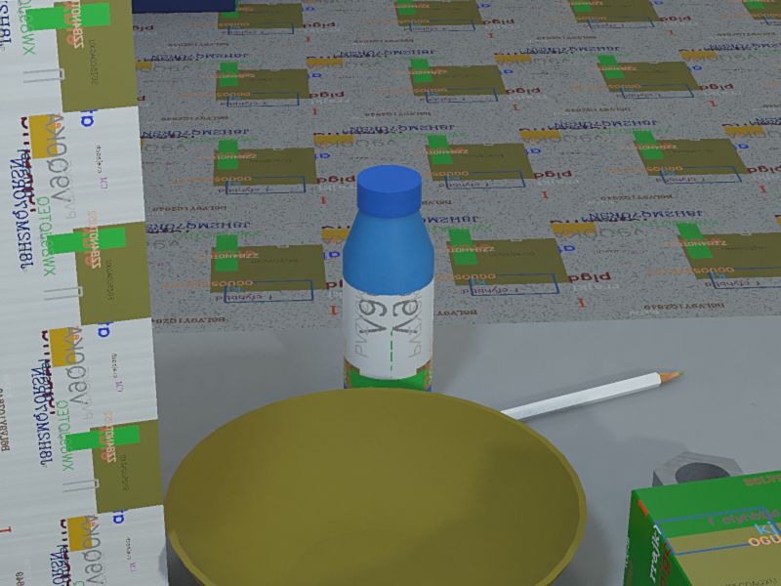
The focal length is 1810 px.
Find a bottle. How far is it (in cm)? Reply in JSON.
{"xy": [388, 284], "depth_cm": 83.3}
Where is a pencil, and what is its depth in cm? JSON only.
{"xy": [590, 396], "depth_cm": 88.7}
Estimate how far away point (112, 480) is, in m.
0.695
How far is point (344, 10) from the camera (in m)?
3.581
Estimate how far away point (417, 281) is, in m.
0.837
